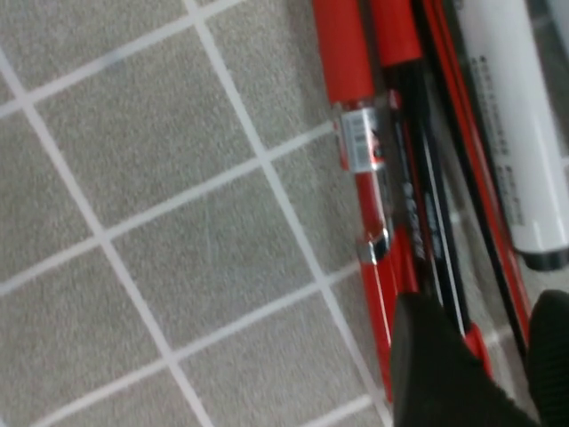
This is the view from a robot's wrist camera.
farther from viewpoint point column 341, row 259 vs point column 446, row 368: Point column 341, row 259
sensor-to-red-and-black pen at column 419, row 223 distance: 144 millimeters
distance between point column 179, row 261 and the red-and-black pen at column 419, row 223: 66 millimeters
point column 446, row 368–point column 20, row 92 distance: 121 millimeters
camera-to-point column 200, row 334 distance: 152 millimeters
point column 179, row 261 camera range: 148 millimeters
